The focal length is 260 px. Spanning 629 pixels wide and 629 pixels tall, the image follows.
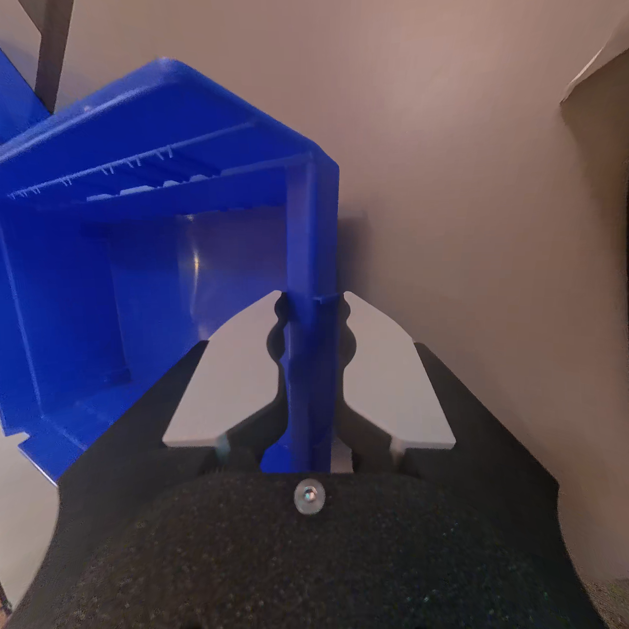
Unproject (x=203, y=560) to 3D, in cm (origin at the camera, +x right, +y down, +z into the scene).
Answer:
(-1.7, 3.8, 4.1)

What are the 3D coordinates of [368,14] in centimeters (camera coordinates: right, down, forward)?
(2.7, -15.1, 13.2)

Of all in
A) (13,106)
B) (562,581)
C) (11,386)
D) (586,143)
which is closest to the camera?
(562,581)

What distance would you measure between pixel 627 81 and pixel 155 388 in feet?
0.632

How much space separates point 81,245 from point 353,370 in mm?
316

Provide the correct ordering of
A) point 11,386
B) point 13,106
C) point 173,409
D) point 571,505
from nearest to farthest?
1. point 173,409
2. point 571,505
3. point 11,386
4. point 13,106

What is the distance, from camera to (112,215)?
9.36 inches

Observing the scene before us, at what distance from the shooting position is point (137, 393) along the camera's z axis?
0.913ft

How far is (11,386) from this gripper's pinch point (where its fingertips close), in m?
0.292

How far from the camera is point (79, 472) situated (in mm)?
55

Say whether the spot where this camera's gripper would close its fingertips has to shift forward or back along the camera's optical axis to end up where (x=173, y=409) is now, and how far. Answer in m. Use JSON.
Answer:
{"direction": "back", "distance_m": 0.075}

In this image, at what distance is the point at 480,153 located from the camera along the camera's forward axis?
0.398ft

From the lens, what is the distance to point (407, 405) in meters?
0.072

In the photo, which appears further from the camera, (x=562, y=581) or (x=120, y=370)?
(x=120, y=370)

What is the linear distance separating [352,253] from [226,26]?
6.74 inches

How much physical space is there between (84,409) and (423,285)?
1.051 feet

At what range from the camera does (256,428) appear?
6.7cm

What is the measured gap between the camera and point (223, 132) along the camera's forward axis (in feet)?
0.326

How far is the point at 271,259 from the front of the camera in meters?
0.182

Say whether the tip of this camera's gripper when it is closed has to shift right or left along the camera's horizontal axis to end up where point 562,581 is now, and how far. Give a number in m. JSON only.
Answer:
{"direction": "right", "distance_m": 0.042}

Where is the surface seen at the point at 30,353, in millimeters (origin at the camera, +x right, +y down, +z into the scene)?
(-261, 36, 243)

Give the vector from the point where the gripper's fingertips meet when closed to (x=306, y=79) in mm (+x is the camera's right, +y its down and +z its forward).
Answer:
(-3, -127, 10)

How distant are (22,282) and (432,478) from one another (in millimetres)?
339

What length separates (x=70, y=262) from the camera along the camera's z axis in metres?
0.258

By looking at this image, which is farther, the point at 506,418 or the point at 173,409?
the point at 506,418

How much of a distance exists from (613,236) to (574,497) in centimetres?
12.1

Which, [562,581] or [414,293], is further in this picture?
[414,293]
